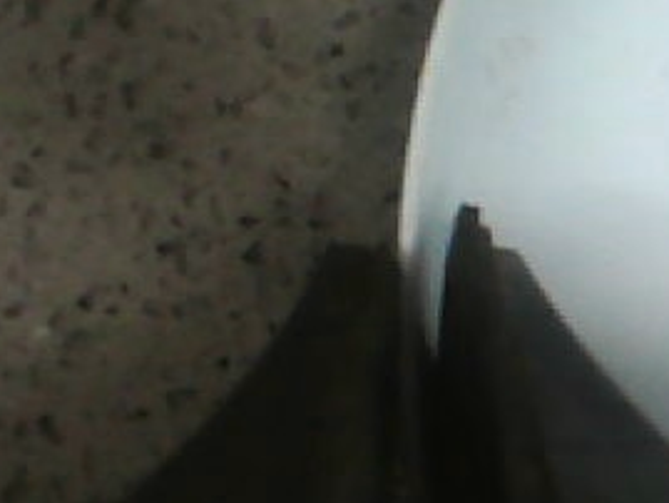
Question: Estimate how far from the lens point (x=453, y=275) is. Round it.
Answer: Somewhere near 12 centimeters.

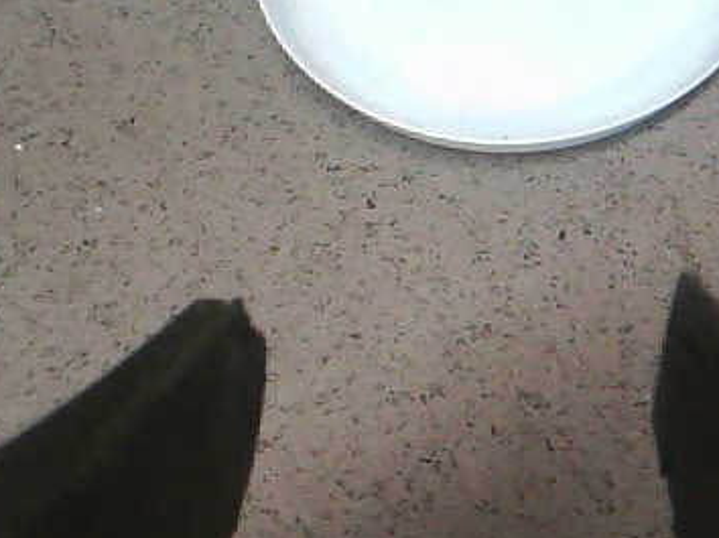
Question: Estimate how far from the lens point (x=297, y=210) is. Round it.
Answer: Somewhere near 32 centimeters.

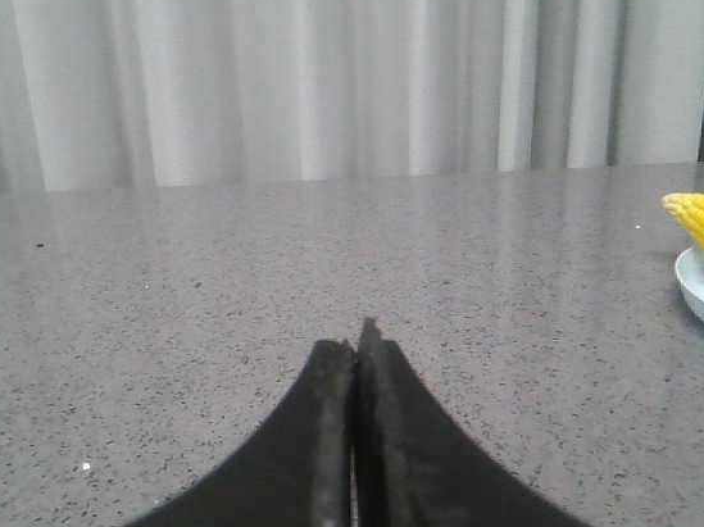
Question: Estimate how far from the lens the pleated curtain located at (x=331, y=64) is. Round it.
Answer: Somewhere near 71 centimeters.

